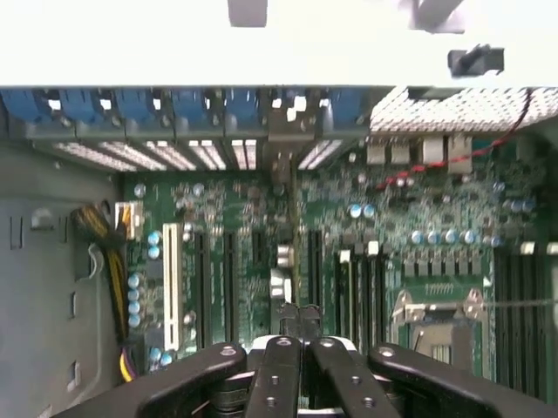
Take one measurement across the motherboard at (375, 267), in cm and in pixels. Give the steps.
Physical size ≈ 30.9 cm
Edges: (130, 272), (540, 265)
Apparent size = sqrt((540 - 130)^2 + (272 - 265)^2) = 410 px
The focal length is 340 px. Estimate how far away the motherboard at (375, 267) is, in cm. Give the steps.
Depth = focal length * physical size / apparent size = 340 * 30.9 / 410 = 25.6 cm
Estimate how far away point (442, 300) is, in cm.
25.9
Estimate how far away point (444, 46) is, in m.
0.108
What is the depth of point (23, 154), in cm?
15.0
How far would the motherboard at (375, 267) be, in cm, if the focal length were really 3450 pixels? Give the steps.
Depth = focal length * physical size / apparent size = 3450 * 30.9 / 410 = 260.0 cm
